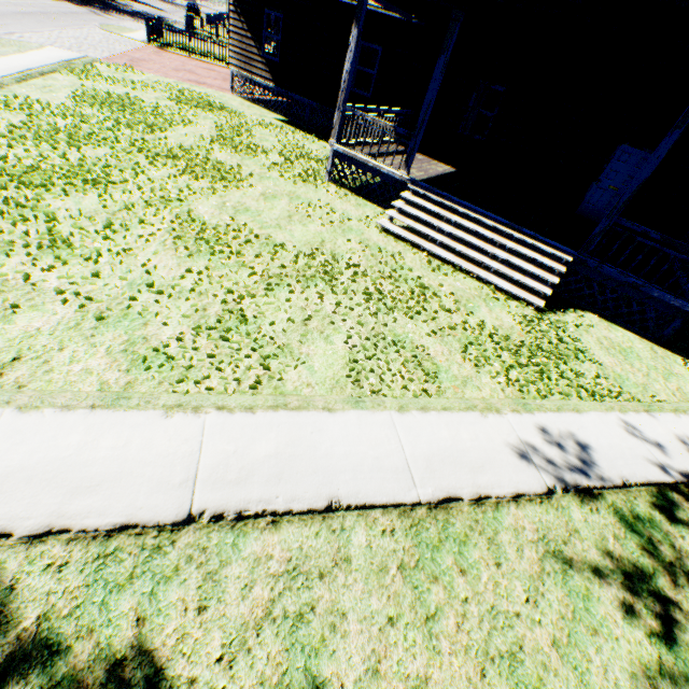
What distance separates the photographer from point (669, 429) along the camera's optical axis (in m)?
5.64

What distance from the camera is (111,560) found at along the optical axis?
8.69ft

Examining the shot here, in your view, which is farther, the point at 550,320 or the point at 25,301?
the point at 550,320

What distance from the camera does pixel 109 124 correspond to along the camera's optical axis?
32.8 ft

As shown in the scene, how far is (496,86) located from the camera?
37.9 feet

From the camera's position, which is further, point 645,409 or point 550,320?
point 550,320

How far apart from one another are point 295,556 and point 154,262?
5.00 m

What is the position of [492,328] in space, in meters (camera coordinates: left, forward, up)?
(-2.90, 6.75, 0.31)

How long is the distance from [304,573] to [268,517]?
0.56 m

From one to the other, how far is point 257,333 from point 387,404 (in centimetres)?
211

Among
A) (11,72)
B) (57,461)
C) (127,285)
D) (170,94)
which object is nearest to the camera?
(57,461)

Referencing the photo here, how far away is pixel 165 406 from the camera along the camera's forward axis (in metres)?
3.71

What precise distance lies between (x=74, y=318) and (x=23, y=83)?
1197 centimetres

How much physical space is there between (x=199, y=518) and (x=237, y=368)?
1897 mm

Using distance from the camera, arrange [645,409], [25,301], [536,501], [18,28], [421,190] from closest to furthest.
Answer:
1. [536,501]
2. [25,301]
3. [645,409]
4. [421,190]
5. [18,28]

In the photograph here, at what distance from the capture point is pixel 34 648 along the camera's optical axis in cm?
222

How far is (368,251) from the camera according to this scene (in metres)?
8.00

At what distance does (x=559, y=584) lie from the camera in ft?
11.0

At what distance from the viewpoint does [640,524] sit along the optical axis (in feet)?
13.4

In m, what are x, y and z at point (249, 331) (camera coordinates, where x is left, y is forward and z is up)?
(1.40, 5.05, 0.20)

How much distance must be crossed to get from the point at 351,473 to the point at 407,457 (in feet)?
2.41

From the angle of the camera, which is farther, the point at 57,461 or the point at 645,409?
the point at 645,409

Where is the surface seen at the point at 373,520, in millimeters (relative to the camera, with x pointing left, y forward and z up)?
(-278, 3361, -1717)
